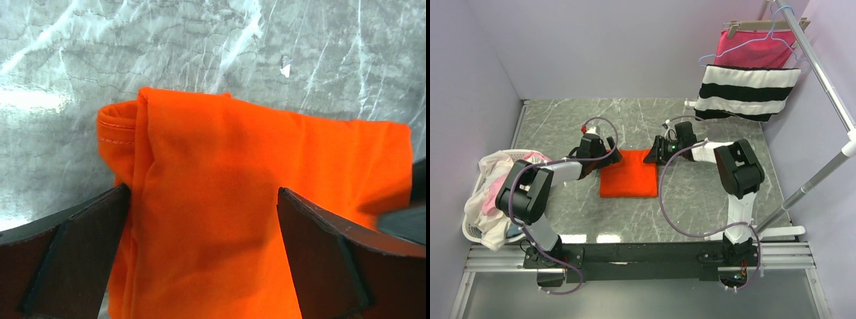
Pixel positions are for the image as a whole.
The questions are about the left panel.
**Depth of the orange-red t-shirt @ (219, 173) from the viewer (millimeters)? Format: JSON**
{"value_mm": 146}

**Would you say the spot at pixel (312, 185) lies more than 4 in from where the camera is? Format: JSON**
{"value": true}

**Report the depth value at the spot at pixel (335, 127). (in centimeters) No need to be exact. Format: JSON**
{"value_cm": 19}

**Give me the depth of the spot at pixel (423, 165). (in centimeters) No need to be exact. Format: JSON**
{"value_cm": 22}

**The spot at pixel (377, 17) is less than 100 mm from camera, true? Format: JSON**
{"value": false}

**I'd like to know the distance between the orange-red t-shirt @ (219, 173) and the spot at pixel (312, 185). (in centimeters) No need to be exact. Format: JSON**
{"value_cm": 7}

